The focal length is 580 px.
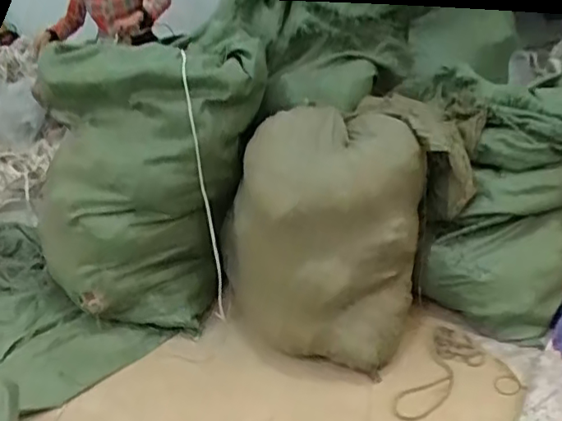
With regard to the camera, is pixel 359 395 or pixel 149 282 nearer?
pixel 359 395

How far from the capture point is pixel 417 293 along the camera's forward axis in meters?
1.290

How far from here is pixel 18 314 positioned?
4.986 feet

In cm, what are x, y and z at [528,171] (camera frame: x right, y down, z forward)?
(49.1, -7.7, 115.1)

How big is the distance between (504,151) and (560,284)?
0.292 m

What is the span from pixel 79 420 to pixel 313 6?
1.197 m

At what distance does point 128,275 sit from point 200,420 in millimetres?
364

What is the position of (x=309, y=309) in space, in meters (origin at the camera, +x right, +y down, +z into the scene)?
(0.055, 0.194, 1.135)

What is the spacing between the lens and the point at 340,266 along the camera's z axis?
3.549 ft

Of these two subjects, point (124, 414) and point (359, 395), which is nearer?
point (359, 395)

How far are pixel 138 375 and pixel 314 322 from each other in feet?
1.428

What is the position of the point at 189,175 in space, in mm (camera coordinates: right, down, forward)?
(-203, -77, 1283)

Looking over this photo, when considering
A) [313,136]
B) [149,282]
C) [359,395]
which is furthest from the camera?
[149,282]

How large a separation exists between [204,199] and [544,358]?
0.763m

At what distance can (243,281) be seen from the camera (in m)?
1.290

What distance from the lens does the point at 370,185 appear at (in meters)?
1.123

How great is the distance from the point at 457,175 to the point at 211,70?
22.66 inches

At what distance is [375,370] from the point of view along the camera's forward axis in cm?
115.0

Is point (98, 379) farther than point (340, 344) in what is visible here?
Yes

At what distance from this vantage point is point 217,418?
1.181 metres

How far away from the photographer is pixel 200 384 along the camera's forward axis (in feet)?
4.151

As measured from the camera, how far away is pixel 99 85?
4.234 ft

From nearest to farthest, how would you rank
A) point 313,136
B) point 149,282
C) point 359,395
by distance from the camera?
point 359,395 → point 313,136 → point 149,282
